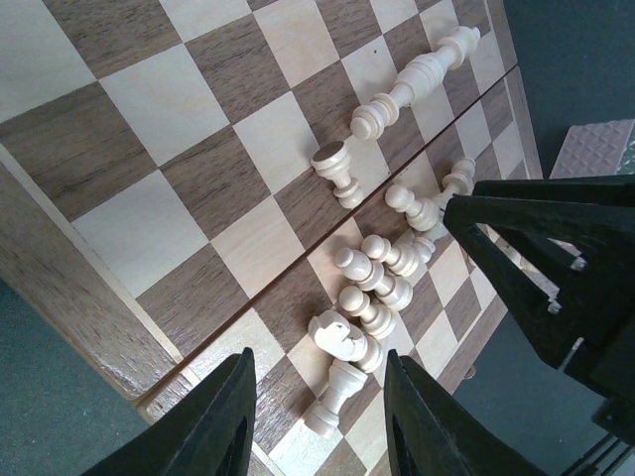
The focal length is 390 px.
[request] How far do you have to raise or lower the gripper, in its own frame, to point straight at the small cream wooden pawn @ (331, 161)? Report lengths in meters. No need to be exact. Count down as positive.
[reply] -0.03
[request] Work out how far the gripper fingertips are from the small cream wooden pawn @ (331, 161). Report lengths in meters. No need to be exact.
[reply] 0.08
